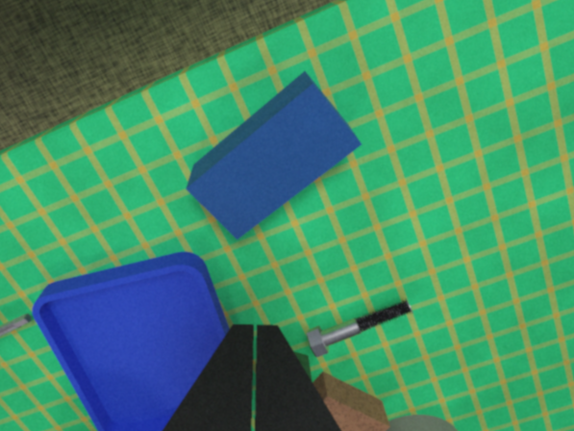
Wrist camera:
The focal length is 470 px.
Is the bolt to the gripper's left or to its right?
Right
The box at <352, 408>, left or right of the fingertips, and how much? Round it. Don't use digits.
Right: seven centimetres
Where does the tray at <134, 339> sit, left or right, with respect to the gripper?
Left
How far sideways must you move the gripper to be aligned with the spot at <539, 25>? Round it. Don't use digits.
Right: sixteen centimetres
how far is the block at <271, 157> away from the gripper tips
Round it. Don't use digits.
Fourteen centimetres
